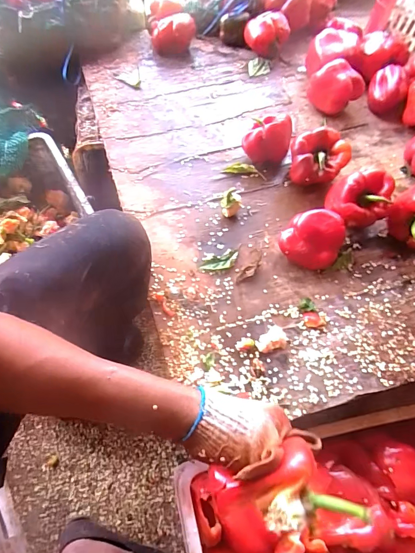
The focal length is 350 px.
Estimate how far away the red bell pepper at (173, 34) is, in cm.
86.2
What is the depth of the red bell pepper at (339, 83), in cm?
72.0
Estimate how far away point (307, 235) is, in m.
0.519
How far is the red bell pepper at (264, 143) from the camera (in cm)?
65.3
